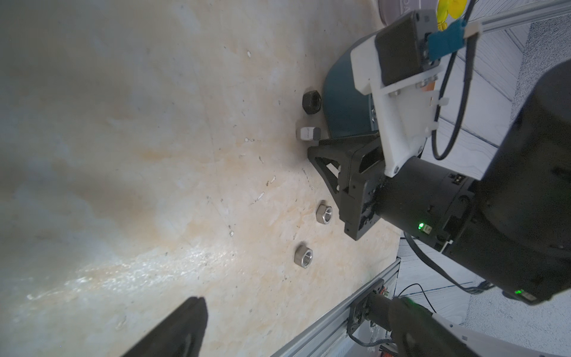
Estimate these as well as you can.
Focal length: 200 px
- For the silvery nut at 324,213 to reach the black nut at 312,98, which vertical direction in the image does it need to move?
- Up.
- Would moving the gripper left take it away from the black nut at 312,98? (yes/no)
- Yes.
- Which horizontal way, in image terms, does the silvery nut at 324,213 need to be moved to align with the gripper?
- Left.
